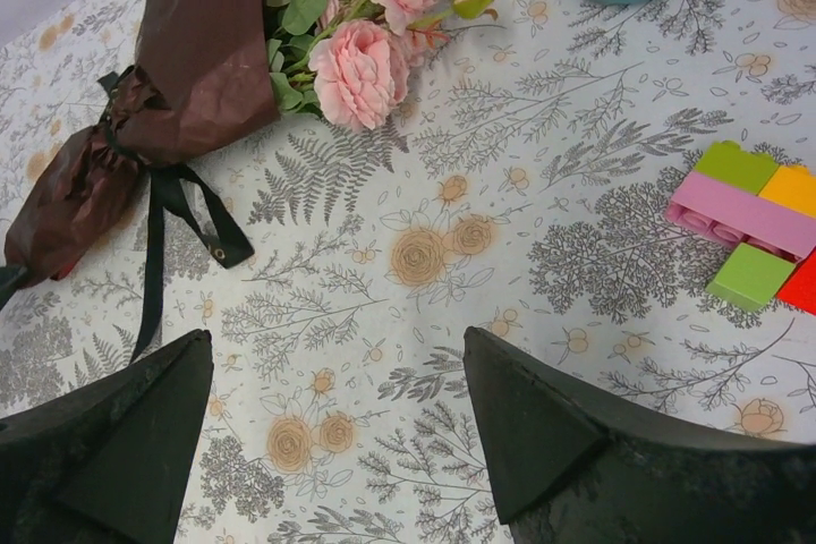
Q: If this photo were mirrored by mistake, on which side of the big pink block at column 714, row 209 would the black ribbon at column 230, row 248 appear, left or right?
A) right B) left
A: A) right
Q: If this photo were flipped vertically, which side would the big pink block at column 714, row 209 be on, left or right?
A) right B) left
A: A) right
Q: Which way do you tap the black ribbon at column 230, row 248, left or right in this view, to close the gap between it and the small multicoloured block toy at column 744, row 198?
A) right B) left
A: A) right
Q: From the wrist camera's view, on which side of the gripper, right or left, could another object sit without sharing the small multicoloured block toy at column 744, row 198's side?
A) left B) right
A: A) left
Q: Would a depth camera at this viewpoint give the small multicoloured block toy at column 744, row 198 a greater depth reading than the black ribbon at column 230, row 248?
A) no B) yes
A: A) no
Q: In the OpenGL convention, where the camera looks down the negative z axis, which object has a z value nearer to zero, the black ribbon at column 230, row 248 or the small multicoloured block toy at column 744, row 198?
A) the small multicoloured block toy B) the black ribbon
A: A) the small multicoloured block toy
